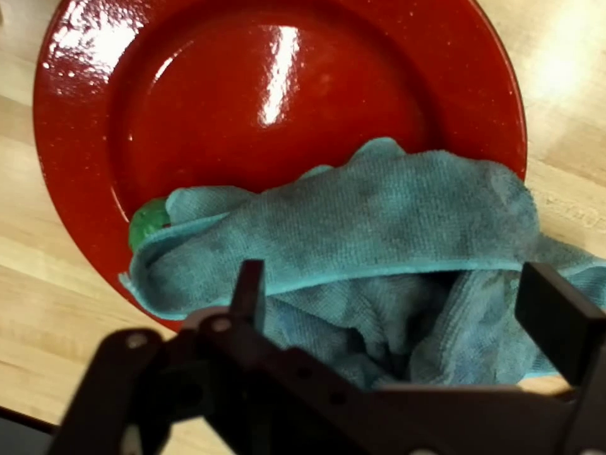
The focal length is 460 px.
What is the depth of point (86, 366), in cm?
37.9
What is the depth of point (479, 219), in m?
0.199
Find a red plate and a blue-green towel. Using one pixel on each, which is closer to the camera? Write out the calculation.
Red plate: at (276, 70), depth ≈ 23.7 cm
Blue-green towel: at (345, 222), depth ≈ 20.8 cm
Comparison: 20.8 < 23.7
Closer to the camera: blue-green towel
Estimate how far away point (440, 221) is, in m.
0.202
